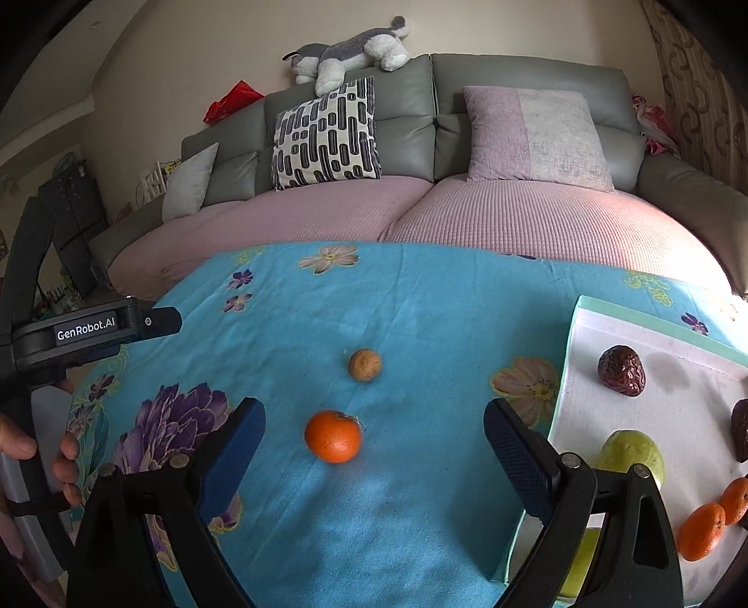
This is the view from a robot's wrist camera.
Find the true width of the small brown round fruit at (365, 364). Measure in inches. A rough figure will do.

1 inch

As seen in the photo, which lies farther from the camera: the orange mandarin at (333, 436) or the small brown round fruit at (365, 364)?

It would be the small brown round fruit.

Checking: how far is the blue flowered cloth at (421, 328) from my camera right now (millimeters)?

Depth: 257 millimeters.

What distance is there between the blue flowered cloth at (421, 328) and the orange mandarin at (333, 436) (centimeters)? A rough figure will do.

Approximately 14 centimeters.

